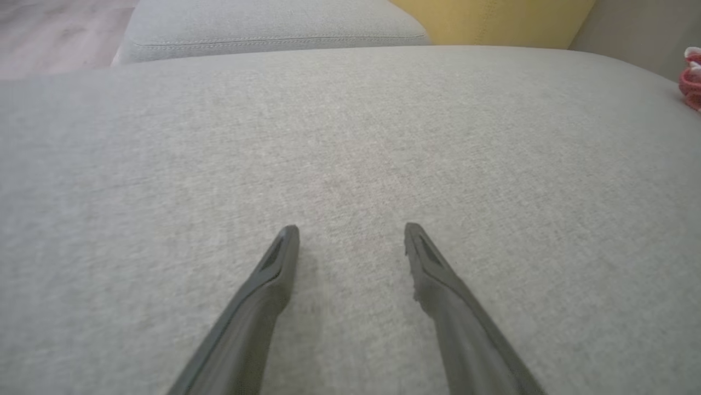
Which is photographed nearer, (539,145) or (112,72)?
(539,145)

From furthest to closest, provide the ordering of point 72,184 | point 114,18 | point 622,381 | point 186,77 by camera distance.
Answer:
point 114,18
point 186,77
point 72,184
point 622,381

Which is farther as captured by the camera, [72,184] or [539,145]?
[539,145]

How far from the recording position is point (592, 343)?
9.5 cm

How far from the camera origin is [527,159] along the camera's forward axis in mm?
157

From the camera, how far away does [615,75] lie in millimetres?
309

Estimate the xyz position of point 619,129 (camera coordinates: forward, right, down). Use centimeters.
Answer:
(19.8, 20.9, -6.2)

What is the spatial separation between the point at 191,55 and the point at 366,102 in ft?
1.105

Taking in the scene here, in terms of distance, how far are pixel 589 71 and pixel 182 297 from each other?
442mm

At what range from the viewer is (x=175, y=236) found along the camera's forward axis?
10.5 cm

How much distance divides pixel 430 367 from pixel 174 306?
0.285ft

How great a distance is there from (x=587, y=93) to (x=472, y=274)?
0.842 ft

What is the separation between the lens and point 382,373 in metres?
0.083

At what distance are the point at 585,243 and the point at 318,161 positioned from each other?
0.135 m

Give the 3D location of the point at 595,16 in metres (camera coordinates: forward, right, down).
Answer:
(0.535, 0.524, -0.413)

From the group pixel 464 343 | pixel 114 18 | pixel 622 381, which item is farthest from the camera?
pixel 114 18

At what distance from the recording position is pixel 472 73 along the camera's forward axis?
0.242 metres

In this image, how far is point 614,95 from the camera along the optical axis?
0.824 ft

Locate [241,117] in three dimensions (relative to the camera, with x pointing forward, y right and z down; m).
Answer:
(0.161, -0.066, -0.056)

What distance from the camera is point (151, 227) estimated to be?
0.349ft

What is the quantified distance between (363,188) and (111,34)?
1.839 metres

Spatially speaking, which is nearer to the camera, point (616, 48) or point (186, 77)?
point (186, 77)

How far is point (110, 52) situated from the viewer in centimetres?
110.9
